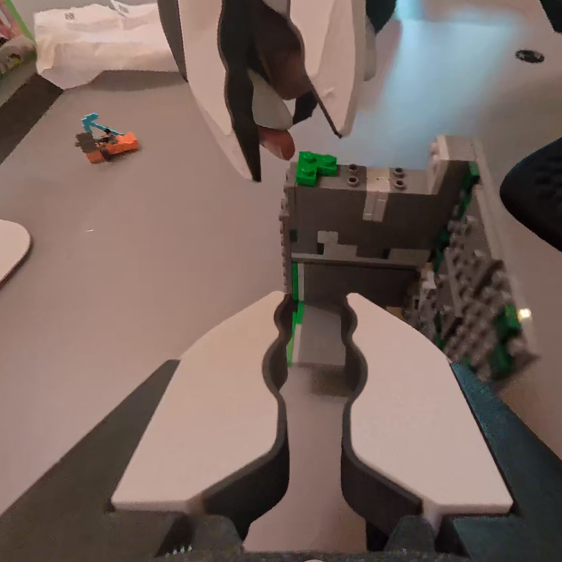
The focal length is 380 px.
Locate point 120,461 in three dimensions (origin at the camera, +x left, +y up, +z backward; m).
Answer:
(0.029, -0.033, -0.068)

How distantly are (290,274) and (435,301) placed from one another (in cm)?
7.6

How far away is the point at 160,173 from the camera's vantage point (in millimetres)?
356

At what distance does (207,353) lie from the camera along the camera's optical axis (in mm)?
97

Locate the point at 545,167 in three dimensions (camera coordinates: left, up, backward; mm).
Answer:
(-222, 93, -308)

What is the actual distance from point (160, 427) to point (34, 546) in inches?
1.00

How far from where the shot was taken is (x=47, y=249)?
1.000ft

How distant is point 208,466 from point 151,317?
20.8 centimetres

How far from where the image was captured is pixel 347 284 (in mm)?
206

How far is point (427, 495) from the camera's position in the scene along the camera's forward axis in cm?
5.8

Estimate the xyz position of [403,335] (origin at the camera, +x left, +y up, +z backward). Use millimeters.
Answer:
(-34, -16, -101)

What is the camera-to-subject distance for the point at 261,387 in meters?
0.085

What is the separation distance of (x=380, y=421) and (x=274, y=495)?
0.026 metres

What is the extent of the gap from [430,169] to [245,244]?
170 mm

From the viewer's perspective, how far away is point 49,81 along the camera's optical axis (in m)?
0.443

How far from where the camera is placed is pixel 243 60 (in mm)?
182

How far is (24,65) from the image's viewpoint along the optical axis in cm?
48.2
